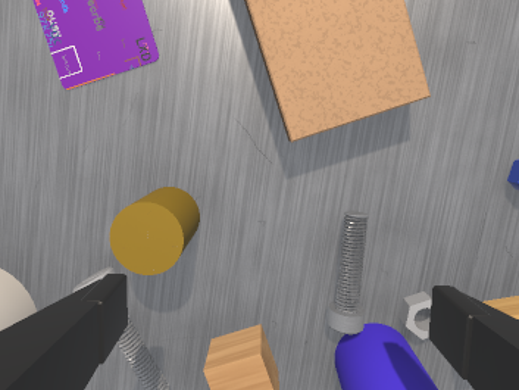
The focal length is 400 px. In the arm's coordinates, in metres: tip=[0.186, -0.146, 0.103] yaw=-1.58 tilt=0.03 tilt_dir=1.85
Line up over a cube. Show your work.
Cube: at (243, 374)
Going straight down, the gripper lands at: (273, 241)
Error right in the picture ~ -0.013 m
Error up in the picture ~ -0.058 m
Picture right, in the arm's axes = (cos(yaw), sin(yaw)) = (cos(-1.58), sin(-1.58)) = (-0.009, -1.000)
Picture up, in the arm's axes = (-sin(yaw), cos(yaw)) = (1.000, -0.009)
Move = error right * picture right + error up * picture up = -0.013 * (-0.009, -1.000) + (-0.058) * (1.000, -0.009) = (-0.058, 0.014) m
Target = tip + move = (0.186, -0.146) + (-0.058, 0.014) = (0.128, -0.132) m
Length of the move = sqrt((-0.058)**2 + 0.014**2) = 0.060 m
Lined up before moving (within 0.02 m)? 0.060 >= 0.02, so no
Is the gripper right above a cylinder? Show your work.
Cylinder: at (155, 230)
Going straight down, the gripper lands at: (273, 241)
Error right in the picture ~ -0.052 m
Error up in the picture ~ 0.016 m
Picture right, in the arm's axes = (cos(yaw), sin(yaw)) = (cos(-1.58), sin(-1.58)) = (-0.009, -1.000)
Picture up, in the arm's axes = (-sin(yaw), cos(yaw)) = (1.000, -0.009)
Move = error right * picture right + error up * picture up = -0.052 * (-0.009, -1.000) + 0.016 * (1.000, -0.009) = (0.016, 0.052) m
Target = tip + move = (0.186, -0.146) + (0.016, 0.052) = (0.202, -0.094) m
Length of the move = sqrt(0.016**2 + 0.052**2) = 0.054 m
Lined up (within 0.02 m)? 0.054 >= 0.02, so no
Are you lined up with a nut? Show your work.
Nut: at (409, 311)
Going straight down, the gripper lands at: (273, 241)
Error right in the picture ~ 0.070 m
Error up in the picture ~ -0.030 m
Picture right, in the arm's axes = (cos(yaw), sin(yaw)) = (cos(-1.58), sin(-1.58)) = (-0.009, -1.000)
Picture up, in the arm's axes = (-sin(yaw), cos(yaw)) = (1.000, -0.009)
Move = error right * picture right + error up * picture up = 0.070 * (-0.009, -1.000) + (-0.030) * (1.000, -0.009) = (-0.031, -0.070) m
Target = tip + move = (0.186, -0.146) + (-0.031, -0.070) = (0.155, -0.216) m
Length of the move = sqrt((-0.031)**2 + (-0.070)**2) = 0.077 m
Lined up (within 0.02 m)? 0.077 >= 0.02, so no
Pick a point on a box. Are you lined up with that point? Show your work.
Box: at (327, 5)
Going straight down, the gripper lands at: (273, 241)
Error right in the picture ~ 0.019 m
Error up in the picture ~ 0.113 m
Picture right, in the arm's axes = (cos(yaw), sin(yaw)) = (cos(-1.58), sin(-1.58)) = (-0.009, -1.000)
Picture up, in the arm's axes = (-sin(yaw), cos(yaw)) = (1.000, -0.009)
Move = error right * picture right + error up * picture up = 0.019 * (-0.009, -1.000) + 0.113 * (1.000, -0.009) = (0.113, -0.020) m
Target = tip + move = (0.186, -0.146) + (0.113, -0.020) = (0.299, -0.166) m
Length of the move = sqrt(0.113**2 + (-0.020)**2) = 0.115 m
Lined up (within 0.02 m)? 0.115 >= 0.02, so no
